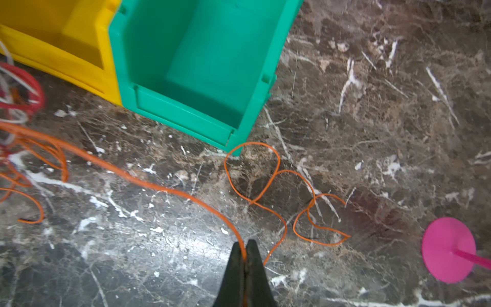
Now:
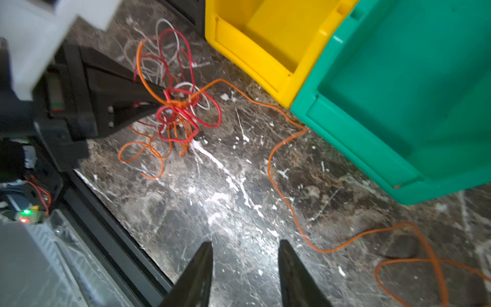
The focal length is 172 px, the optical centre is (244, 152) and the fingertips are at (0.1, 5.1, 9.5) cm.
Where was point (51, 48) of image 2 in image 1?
out of view
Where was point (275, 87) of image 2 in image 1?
[100, 89]
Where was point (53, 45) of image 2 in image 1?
out of view
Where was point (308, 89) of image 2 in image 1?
[123, 82]
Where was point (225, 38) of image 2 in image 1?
[24, 49]
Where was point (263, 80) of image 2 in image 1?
[86, 85]
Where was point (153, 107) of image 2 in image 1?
out of view
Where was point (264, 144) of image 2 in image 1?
[122, 148]
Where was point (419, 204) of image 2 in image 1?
[258, 152]
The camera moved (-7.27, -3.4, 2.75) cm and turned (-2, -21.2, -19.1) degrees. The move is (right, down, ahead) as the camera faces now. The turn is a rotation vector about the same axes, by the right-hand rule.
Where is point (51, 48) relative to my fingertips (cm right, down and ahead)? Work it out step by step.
In image 1: out of view, so can't triangulate
Depth by eye ≈ 9.6 cm
Right of the camera ≈ -10.9 cm
Down from the camera ≈ -5.4 cm
From the fingertips = (right, down, depth) - fingertips = (-10.9, -5.4, 9.6) - (0.1, 5.1, 9.5) = (-11.0, -10.5, 0.1) cm
Between the fingers? no
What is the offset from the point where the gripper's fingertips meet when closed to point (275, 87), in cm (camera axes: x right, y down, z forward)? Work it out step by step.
In image 1: (100, 89)
Lens distortion: small
With the camera's turn undone = (100, 89) rotated by (2, 21.2, 19.1) degrees = (206, 66)
Shift in x = 206 - 275 = -69 px
Pixels from centre = 206 - 244 = -38 px
Depth = (focal length · move right - pixels from centre · move ahead) / shift = (172 · (-7.27) - (-38) · 2.75) / (-69) = (-1250.44 - (-104.5)) / (-69) = -1145.94 / (-69) = 16.6 cm
Right of the camera ≈ 3.0 cm
Down from the camera ≈ -5.9 cm
From the fingertips = (right, down, depth) - fingertips = (3.0, -5.9, 16.6) - (0.1, 5.1, 9.5) = (2.9, -11.0, 7.1) cm
Between the fingers? no
